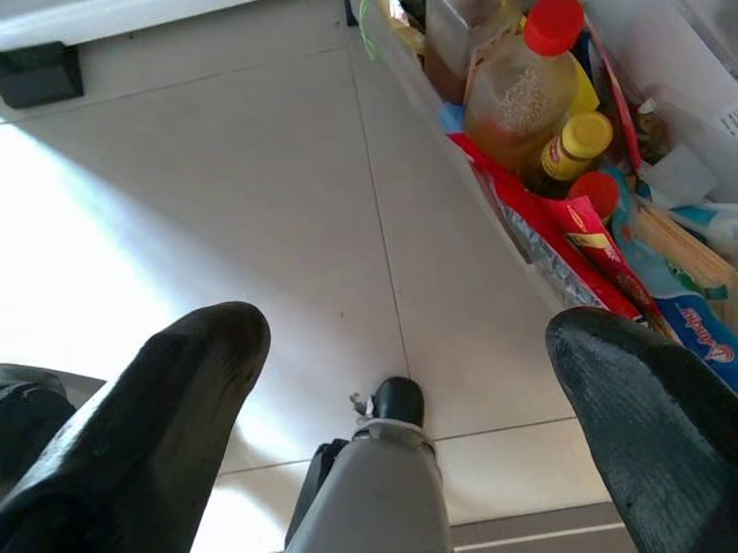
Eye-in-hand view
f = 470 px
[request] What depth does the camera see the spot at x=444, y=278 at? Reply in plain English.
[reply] Maybe 25.0in.
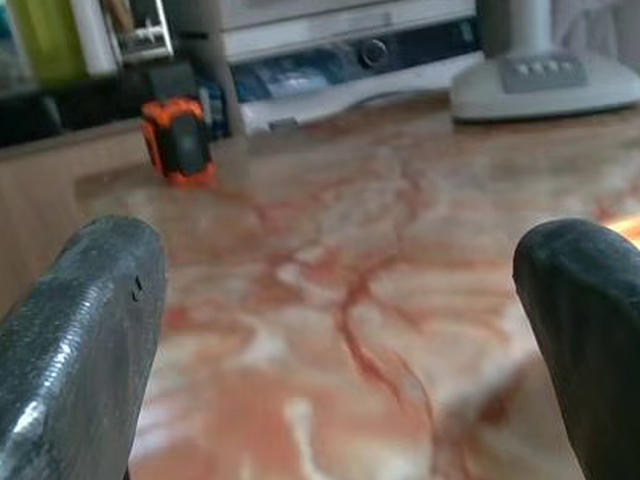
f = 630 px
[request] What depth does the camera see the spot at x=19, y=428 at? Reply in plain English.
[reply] Maybe 2.3in.
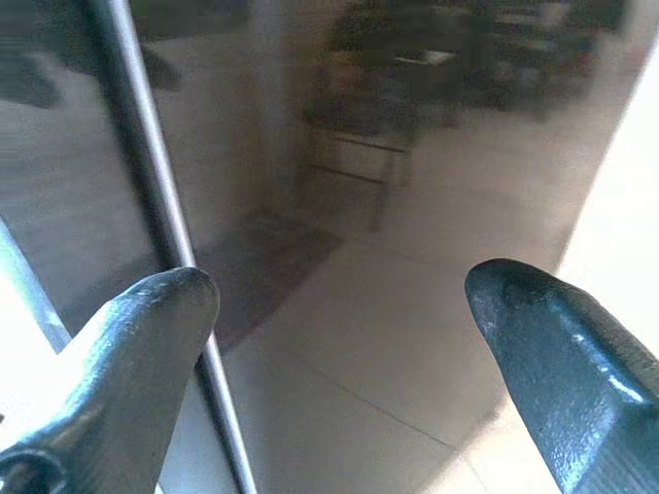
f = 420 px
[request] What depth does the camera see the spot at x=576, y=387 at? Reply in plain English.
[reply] Maybe 2.5in.
